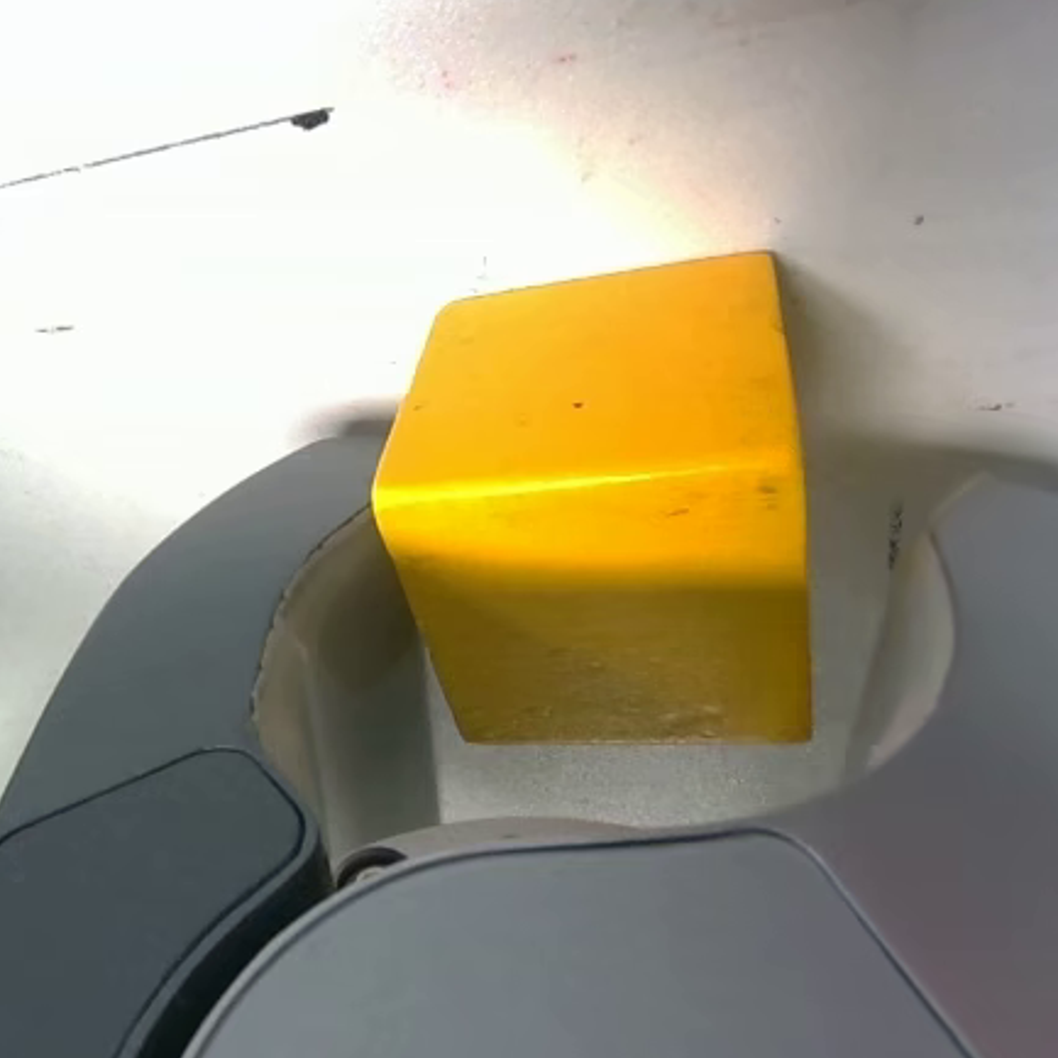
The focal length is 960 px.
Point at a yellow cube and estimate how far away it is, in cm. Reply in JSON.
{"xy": [592, 494], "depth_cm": 8.7}
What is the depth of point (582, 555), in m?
0.092
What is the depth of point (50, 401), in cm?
14.9
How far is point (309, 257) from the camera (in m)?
0.123
